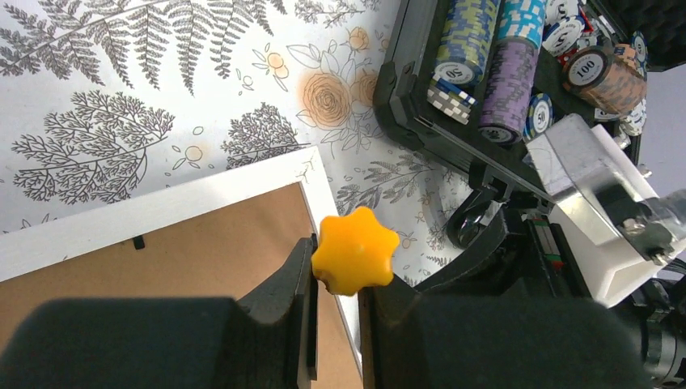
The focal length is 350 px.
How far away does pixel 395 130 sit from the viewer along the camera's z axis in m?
0.247

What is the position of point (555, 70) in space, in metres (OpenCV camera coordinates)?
(0.188, -0.114, 0.307)

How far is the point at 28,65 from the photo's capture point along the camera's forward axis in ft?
0.538

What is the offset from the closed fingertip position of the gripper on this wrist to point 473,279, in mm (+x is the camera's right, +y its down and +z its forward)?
(74, 26, 44)

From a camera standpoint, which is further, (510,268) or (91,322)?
(510,268)

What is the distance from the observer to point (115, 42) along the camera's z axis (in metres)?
0.182

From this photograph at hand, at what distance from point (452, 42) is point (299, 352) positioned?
0.220m

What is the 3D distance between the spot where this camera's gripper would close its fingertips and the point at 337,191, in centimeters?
10.4

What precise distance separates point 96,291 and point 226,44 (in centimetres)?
15.3

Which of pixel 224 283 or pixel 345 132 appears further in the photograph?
pixel 345 132

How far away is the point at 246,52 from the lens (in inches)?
8.58

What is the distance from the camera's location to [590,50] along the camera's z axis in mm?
294

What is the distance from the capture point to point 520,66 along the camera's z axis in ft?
0.836

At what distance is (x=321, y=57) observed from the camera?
246mm

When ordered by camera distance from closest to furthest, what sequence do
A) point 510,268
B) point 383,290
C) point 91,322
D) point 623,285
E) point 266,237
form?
1. point 91,322
2. point 383,290
3. point 623,285
4. point 510,268
5. point 266,237

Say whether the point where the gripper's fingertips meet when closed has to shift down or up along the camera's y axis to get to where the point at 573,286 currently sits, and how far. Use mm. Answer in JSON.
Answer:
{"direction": "down", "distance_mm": 21}

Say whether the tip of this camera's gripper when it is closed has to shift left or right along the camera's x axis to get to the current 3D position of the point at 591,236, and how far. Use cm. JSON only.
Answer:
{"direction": "right", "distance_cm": 9.8}

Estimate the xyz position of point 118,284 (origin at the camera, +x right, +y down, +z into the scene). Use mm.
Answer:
(-109, 42, 166)

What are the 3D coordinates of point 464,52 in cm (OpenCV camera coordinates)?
(7.9, -9.6, 22.7)

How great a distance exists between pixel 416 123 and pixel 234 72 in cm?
11.9

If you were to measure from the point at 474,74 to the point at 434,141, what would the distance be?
53 millimetres

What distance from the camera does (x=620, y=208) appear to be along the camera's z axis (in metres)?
0.116

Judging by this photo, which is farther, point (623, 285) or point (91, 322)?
point (623, 285)

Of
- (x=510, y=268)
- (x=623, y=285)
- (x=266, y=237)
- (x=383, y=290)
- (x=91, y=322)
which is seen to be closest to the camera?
(x=91, y=322)

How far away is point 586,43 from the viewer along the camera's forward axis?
31.7 centimetres

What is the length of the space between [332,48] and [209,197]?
14.1 cm

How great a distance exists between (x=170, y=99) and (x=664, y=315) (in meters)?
0.275
